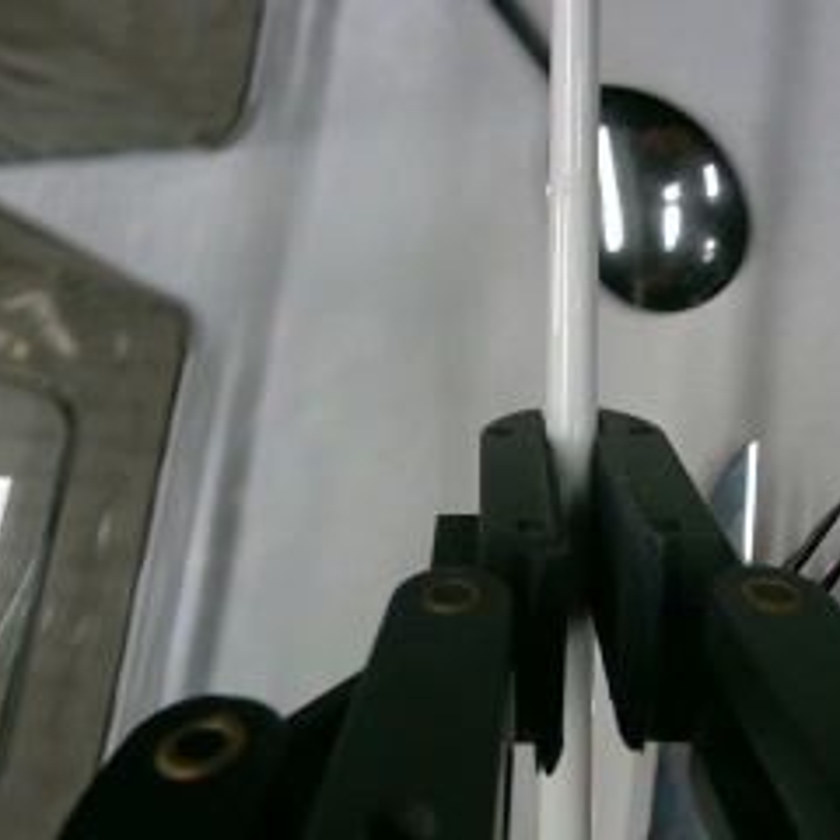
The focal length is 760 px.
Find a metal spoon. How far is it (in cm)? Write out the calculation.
Pixel: (677, 218)
Endpoints: (675, 106), (675, 309)
Size in the image = 309 - 106 = 203 px
Real size ≈ 4.2 cm
Distance from the camera = focal length · real size / size in the image = 760 · 4.2 / 203 = 15.7 cm
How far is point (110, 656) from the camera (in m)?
0.18
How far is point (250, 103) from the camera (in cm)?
20.7
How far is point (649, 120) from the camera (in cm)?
15.8
